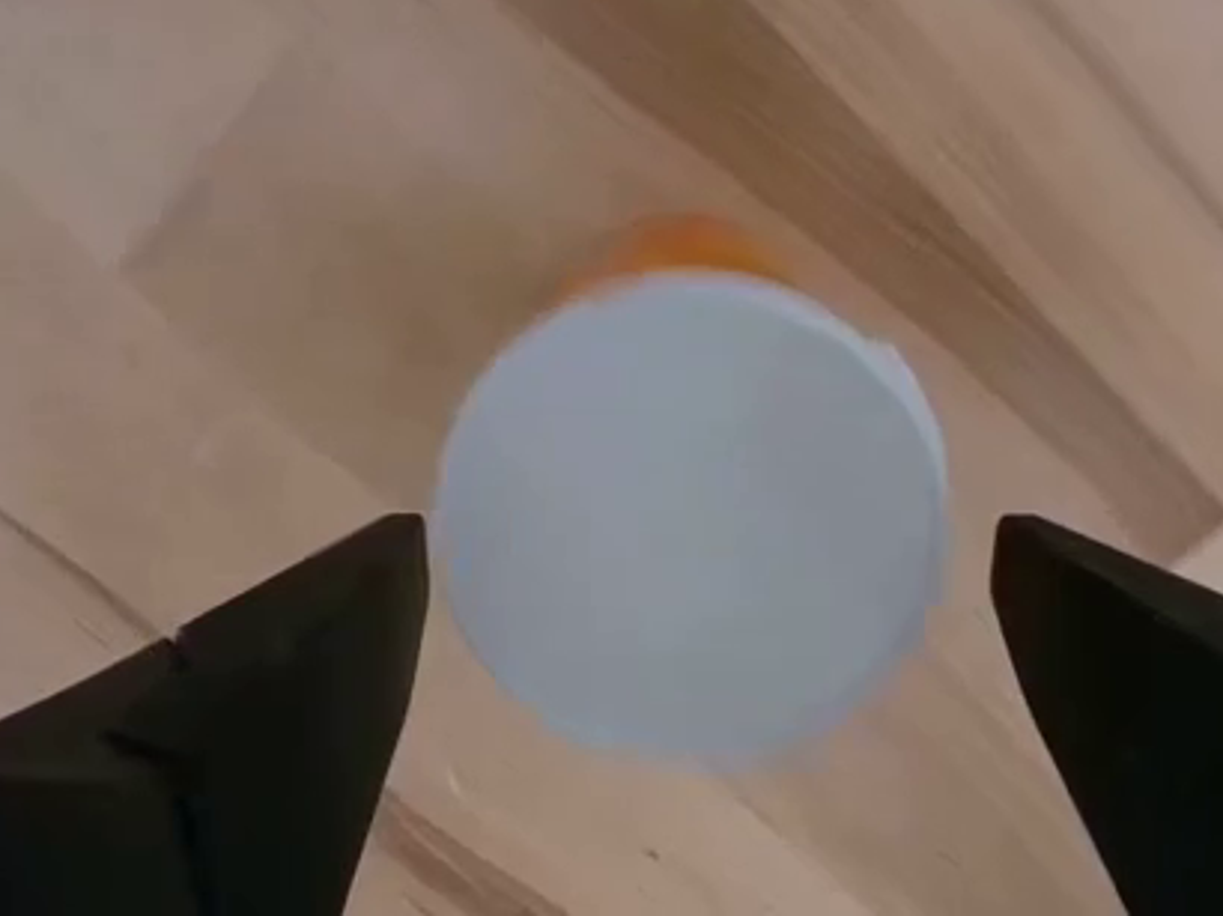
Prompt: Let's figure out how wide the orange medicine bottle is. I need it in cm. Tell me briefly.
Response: roughly 4.4 centimeters

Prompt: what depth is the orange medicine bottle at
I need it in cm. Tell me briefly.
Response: Roughly 8.2 centimeters from the viewpoint.

